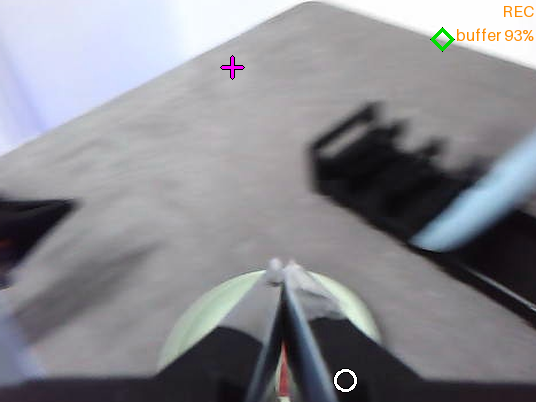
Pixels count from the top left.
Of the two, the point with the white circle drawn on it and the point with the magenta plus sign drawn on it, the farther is the point with the magenta plus sign drawn on it.
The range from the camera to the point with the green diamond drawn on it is 89.3 centimeters.
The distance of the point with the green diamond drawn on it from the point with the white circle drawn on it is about 92.1 centimeters.
